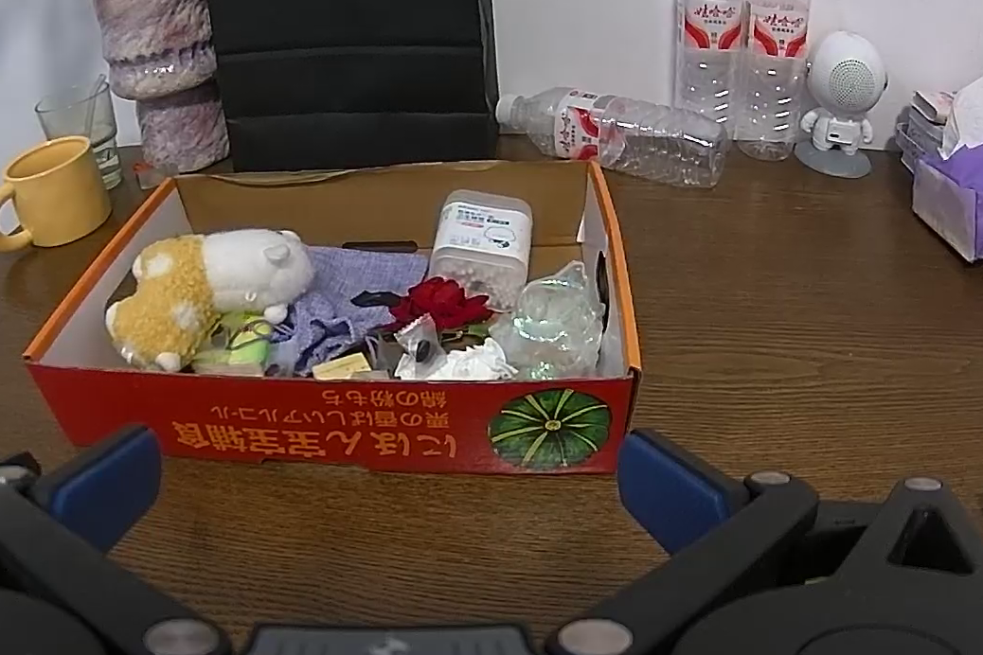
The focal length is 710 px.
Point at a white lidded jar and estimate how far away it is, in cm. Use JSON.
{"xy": [481, 238], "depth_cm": 46.1}
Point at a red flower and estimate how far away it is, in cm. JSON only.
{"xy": [438, 304], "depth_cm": 42.4}
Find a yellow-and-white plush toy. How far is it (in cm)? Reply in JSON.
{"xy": [202, 285], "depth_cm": 43.5}
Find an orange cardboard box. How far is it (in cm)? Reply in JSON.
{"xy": [296, 432], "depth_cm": 35.2}
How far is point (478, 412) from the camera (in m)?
0.32
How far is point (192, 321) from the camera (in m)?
0.42
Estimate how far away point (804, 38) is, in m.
0.54
